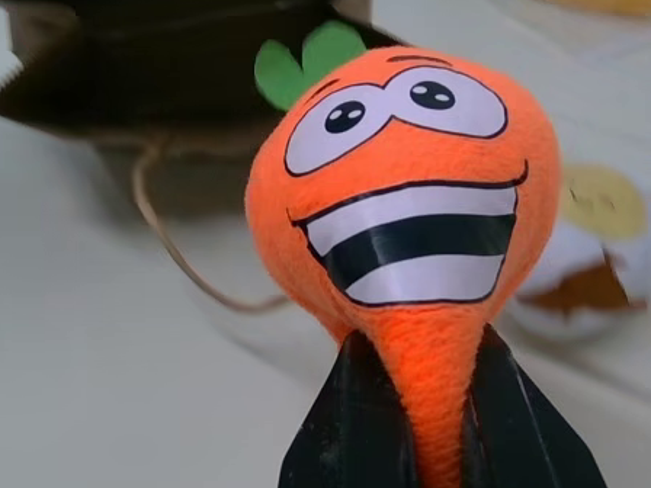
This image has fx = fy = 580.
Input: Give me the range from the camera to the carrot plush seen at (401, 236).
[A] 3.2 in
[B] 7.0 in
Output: [A]
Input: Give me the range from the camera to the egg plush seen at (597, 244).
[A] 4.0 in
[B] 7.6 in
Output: [B]
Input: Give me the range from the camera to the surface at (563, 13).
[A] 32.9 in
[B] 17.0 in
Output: [B]
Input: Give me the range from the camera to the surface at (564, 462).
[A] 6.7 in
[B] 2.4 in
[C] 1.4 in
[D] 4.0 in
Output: [B]
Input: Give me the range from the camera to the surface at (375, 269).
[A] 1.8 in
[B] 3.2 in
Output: [B]
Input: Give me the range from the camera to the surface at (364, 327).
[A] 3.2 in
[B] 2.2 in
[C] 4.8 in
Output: [A]
